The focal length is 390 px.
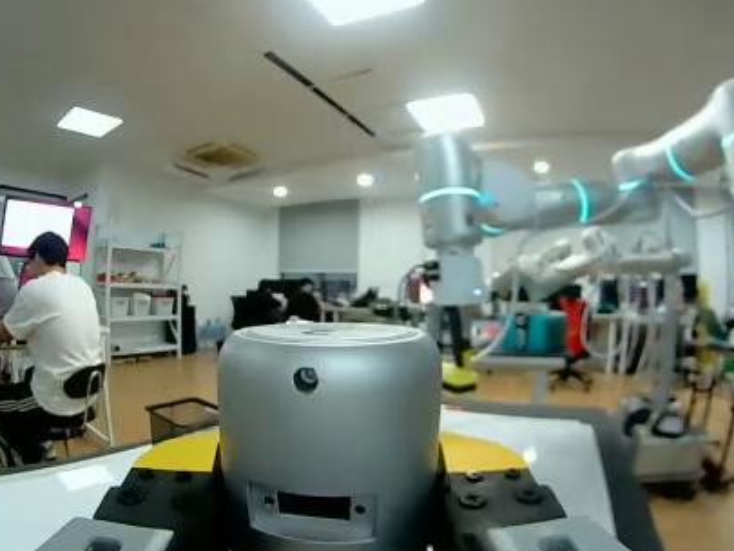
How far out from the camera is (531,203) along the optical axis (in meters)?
0.612

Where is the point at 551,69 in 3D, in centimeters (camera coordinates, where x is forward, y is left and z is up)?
(237.3, -143.5, 154.3)

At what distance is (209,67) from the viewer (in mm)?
2402

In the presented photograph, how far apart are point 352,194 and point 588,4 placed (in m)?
4.444

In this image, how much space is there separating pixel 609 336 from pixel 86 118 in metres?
6.489

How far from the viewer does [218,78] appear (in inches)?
101.67

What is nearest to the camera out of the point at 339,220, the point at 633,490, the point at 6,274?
the point at 633,490

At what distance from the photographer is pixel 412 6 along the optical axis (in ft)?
6.111

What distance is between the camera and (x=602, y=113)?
2858 millimetres

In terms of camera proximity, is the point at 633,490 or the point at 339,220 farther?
the point at 339,220

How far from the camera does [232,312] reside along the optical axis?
5.748 metres

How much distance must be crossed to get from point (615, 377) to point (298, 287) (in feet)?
14.962

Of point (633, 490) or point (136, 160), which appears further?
point (136, 160)

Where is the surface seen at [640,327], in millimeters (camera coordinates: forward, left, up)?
(3891, -3438, -647)

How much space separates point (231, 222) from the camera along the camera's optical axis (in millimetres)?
5779

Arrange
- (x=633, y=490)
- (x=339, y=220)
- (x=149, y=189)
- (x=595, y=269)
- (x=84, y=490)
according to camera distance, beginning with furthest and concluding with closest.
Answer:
(x=339, y=220) > (x=149, y=189) > (x=595, y=269) > (x=633, y=490) > (x=84, y=490)

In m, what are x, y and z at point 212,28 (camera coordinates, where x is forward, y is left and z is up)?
(1.947, 0.958, 1.596)

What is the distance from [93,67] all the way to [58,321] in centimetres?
218.4

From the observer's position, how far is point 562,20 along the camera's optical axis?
5.867 ft

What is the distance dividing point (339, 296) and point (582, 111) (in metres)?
4.195

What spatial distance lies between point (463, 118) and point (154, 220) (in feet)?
13.612

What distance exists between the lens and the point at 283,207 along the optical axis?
628.6 centimetres

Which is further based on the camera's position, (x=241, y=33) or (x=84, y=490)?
(x=241, y=33)
